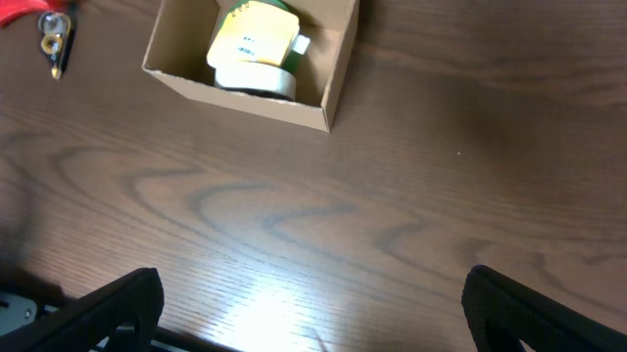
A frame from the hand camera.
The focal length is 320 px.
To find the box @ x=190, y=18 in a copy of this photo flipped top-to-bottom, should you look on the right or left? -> Left.
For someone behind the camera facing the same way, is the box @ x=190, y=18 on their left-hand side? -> Yes.
